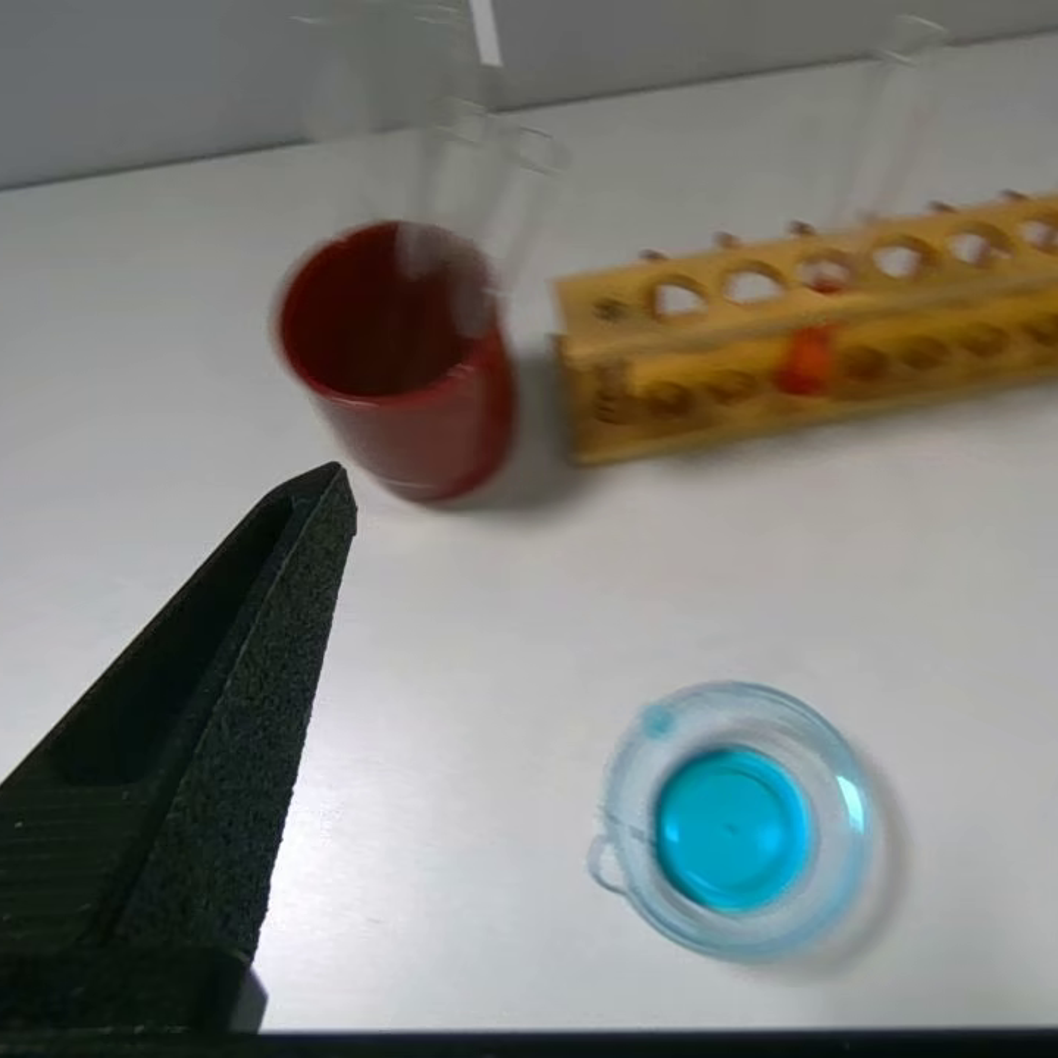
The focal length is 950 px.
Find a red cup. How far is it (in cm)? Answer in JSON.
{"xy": [403, 435], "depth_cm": 34.8}
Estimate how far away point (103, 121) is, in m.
0.472
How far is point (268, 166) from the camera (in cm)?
50.6
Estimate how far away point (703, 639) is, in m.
0.385
